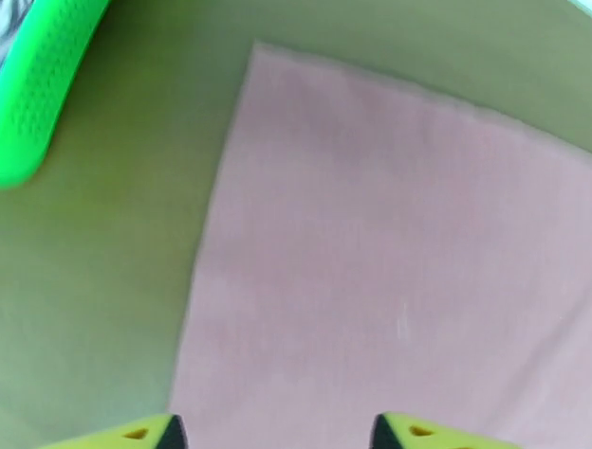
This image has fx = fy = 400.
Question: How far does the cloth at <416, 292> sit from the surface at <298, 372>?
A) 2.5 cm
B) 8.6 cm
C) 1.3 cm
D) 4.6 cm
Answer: B

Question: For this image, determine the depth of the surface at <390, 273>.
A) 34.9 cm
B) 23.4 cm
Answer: B

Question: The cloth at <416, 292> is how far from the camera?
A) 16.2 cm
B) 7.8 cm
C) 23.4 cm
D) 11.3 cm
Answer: C

